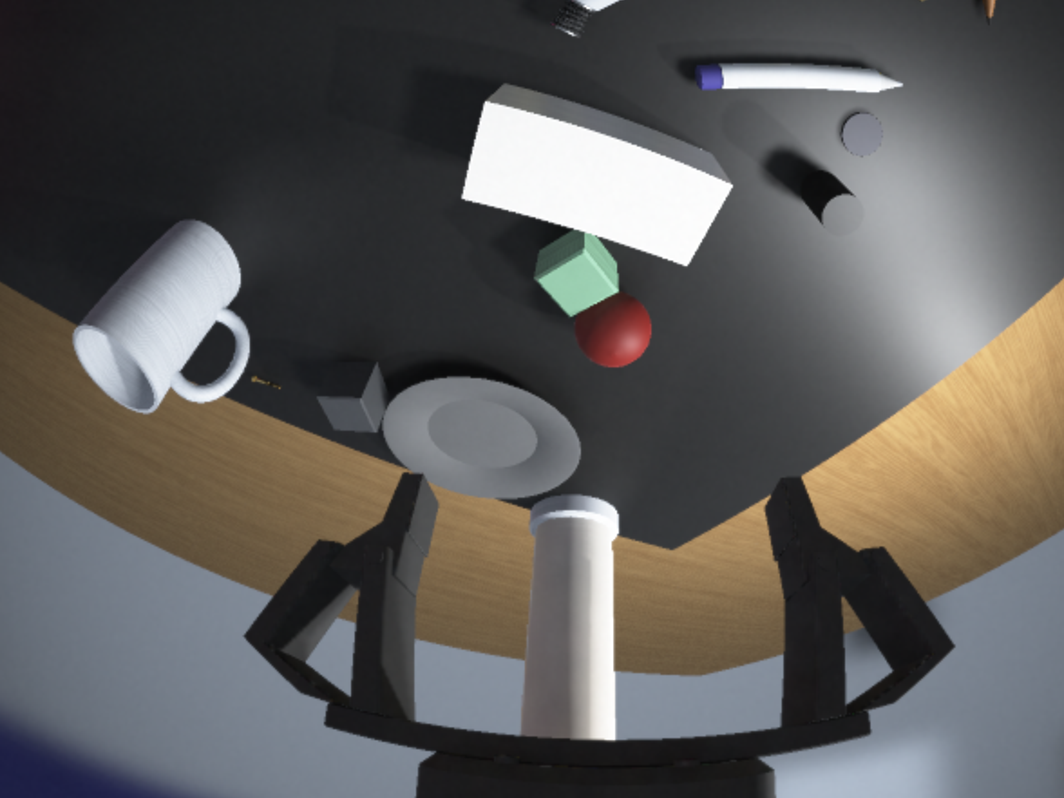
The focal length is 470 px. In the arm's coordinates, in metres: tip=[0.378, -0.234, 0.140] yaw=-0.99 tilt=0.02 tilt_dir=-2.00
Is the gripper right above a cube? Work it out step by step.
Cube: pixel (576, 272)
Going straight down, the gripper lands at: (600, 214)
Error right in the image ≈ -0.011 m
Error up in the image ≈ -0.017 m
Image right, in the arm's axes = (cos(yaw), sin(yaw)) = (cos(-0.99), sin(-0.99)) = (0.549, -0.836)
Image up, in the arm's axes = (-sin(yaw), cos(yaw)) = (0.836, 0.549)
Move = error right × image right + error up × image up = -0.011 × (0.549, -0.836) + (-0.017) × (0.836, 0.549) = (-0.020, 0.000) m
Target = tip + move = (0.378, -0.234) + (-0.020, 0.000) = (0.358, -0.234) m
Length of the move = √((-0.020)² + 0.000²) = 0.02000 m
Lined up (within 0.02 m)? 0.02000 ≥ 0.02, so no
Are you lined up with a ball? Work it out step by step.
Ball: pixel (614, 330)
Going straight down, the gripper lands at: (600, 214)
Error right in the image ≈ 0.008 m
Error up in the image ≈ -0.047 m
Image right, in the arm's axes = (cos(yaw), sin(yaw)) = (cos(-0.99), sin(-0.99)) = (0.549, -0.836)
Image up, in the arm's axes = (-sin(yaw), cos(yaw)) = (0.836, 0.549)
Move = error right × image right + error up × image up = 0.008 × (0.549, -0.836) + (-0.047) × (0.836, 0.549) = (-0.035, -0.032) m
Target = tip + move = (0.378, -0.234) + (-0.035, -0.032) = (0.343, -0.266) m
Length of the move = √((-0.035)² + (-0.032)²) = 0.047 m
Lined up (within 0.02 m)? 0.047 ≥ 0.02, so no
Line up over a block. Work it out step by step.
Block: pixel (594, 172)
Going straight down, the gripper lands at: (600, 214)
Error right in the image ≈ -0.002 m
Error up in the image ≈ 0.039 m
Image right, in the arm's axes = (cos(yaw), sin(yaw)) = (cos(-0.99), sin(-0.99)) = (0.549, -0.836)
Image up, in the arm's axes = (-sin(yaw), cos(yaw)) = (0.836, 0.549)
Move = error right × image right + error up × image up = -0.002 × (0.549, -0.836) + 0.039 × (0.836, 0.549) = (0.032, 0.023) m
Target = tip + move = (0.378, -0.234) + (0.032, 0.023) = (0.410, -0.211) m
Length of the move = √(0.032² + 0.023²) = 0.039 m
Lined up before the move (within 0.02 m)? 0.039 ≥ 0.02, so no
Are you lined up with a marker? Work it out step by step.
Marker: pixel (791, 76)
Going straight down, the gripper lands at: (600, 214)
Error right in the image ≈ 0.084 m
Error up in the image ≈ 0.082 m
Image right, in the arm's axes = (cos(yaw), sin(yaw)) = (cos(-0.99), sin(-0.99)) = (0.549, -0.836)
Image up, in the arm's axes = (-sin(yaw), cos(yaw)) = (0.836, 0.549)
Move = error right × image right + error up × image up = 0.084 × (0.549, -0.836) + 0.082 × (0.836, 0.549) = (0.115, -0.025) m
Target = tip + move = (0.378, -0.234) + (0.115, -0.025) = (0.493, -0.259) m
Length of the move = √(0.115² + (-0.025)²) = 0.118 m
Lined up (within 0.02 m)? 0.118 ≥ 0.02, so no
